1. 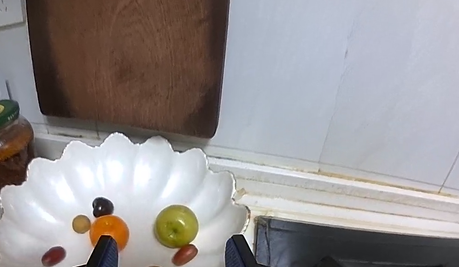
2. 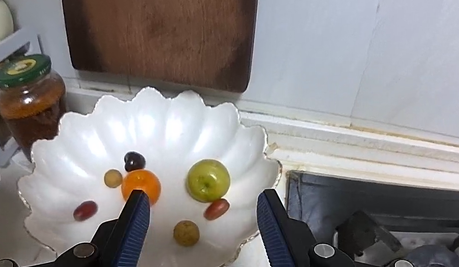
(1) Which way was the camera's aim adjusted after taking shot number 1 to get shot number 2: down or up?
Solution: down
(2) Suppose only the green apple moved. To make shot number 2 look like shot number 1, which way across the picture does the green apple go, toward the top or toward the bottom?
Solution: toward the bottom
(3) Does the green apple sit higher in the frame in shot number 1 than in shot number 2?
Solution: no
